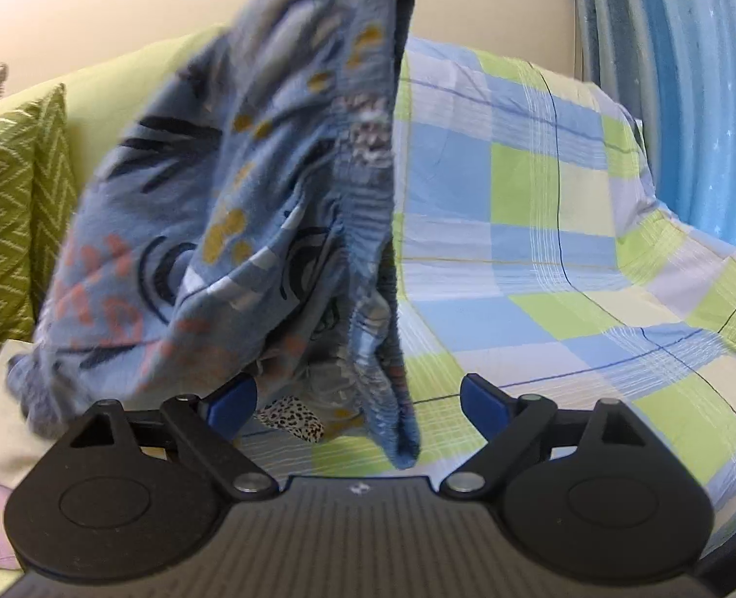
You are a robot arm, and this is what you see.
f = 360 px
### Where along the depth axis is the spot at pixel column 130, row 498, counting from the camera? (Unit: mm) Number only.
48

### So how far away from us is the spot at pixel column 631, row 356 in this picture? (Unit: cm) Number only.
39.5

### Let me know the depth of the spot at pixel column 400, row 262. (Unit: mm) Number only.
569

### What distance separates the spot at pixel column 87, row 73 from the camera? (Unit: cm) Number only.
39.3

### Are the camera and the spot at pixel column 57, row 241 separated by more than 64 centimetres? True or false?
false

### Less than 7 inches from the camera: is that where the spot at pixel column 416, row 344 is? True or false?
false

